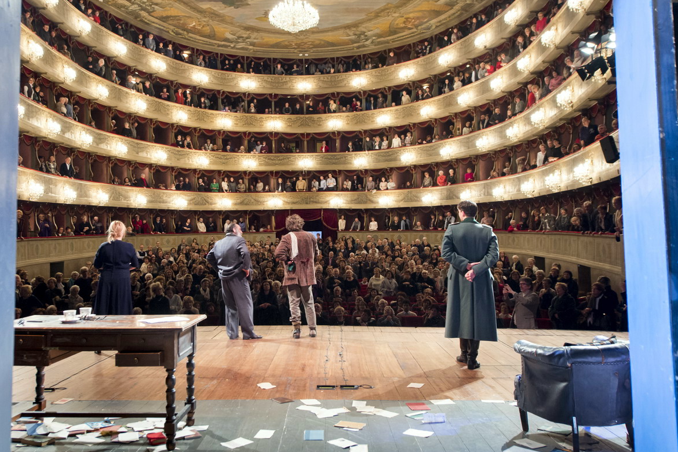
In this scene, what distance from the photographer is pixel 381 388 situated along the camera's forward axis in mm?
5470

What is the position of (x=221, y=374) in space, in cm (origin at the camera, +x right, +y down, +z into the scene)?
(-129, 161, 591)

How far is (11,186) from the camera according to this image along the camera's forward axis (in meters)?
2.36

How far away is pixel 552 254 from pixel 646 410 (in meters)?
12.5

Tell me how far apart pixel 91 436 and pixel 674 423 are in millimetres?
3776

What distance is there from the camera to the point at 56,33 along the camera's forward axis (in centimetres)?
1404

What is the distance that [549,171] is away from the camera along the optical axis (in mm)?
13823

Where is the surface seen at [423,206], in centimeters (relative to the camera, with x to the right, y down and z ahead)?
(323, -77, 2135)

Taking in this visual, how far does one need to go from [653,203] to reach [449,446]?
8.28ft

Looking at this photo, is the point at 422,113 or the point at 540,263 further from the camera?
the point at 422,113

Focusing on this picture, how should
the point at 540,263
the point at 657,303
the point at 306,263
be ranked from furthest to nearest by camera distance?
1. the point at 540,263
2. the point at 306,263
3. the point at 657,303

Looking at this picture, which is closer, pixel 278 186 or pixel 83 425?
pixel 83 425

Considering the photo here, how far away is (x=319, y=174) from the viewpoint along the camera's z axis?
74.3 ft

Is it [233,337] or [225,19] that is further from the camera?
[225,19]

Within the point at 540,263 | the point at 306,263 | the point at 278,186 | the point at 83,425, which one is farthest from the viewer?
the point at 278,186

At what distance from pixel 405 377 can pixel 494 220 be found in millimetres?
12955

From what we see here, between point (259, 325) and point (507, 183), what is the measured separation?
33.5 feet

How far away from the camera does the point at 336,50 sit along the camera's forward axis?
22245mm

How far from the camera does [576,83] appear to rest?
11.8 m

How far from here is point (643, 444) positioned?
2.32 meters

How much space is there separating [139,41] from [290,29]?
248 inches

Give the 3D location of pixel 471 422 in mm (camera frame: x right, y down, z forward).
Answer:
(1044, 1562, 4504)

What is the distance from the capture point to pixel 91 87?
1520 cm
